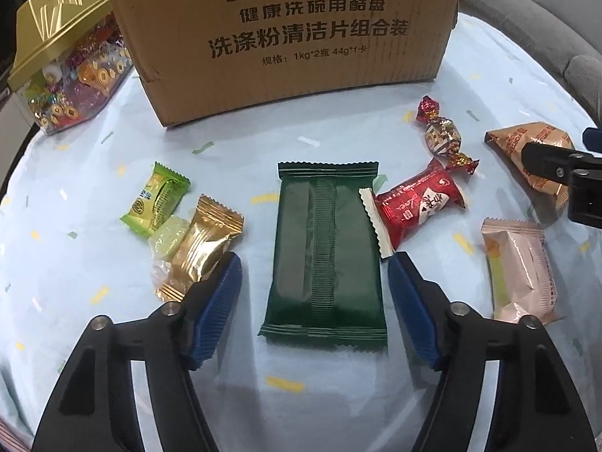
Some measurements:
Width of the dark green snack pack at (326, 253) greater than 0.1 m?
no
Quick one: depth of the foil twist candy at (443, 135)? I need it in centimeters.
Somewhere near 15.0 cm.
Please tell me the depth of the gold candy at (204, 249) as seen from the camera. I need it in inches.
Approximately 4.6 in.
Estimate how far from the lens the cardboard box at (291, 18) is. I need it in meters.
Depth: 0.136 m.
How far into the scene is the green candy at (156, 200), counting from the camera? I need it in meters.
Around 0.130 m.
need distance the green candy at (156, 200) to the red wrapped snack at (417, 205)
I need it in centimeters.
Looks like 13.7 cm.
